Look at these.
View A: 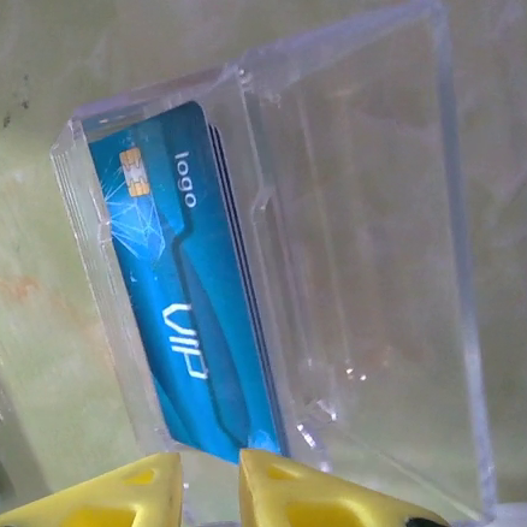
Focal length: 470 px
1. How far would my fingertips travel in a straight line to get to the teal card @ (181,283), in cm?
Approximately 4.3cm
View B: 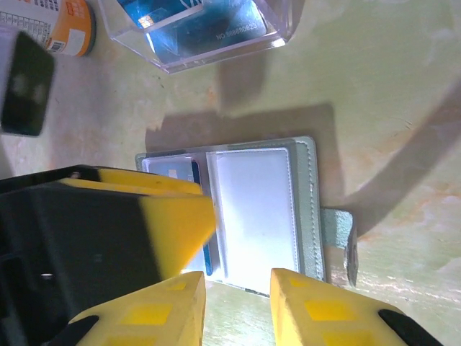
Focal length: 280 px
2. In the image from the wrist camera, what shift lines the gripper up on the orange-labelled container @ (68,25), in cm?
14.4cm left, 8.8cm up
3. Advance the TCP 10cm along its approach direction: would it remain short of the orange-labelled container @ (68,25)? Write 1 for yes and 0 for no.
1
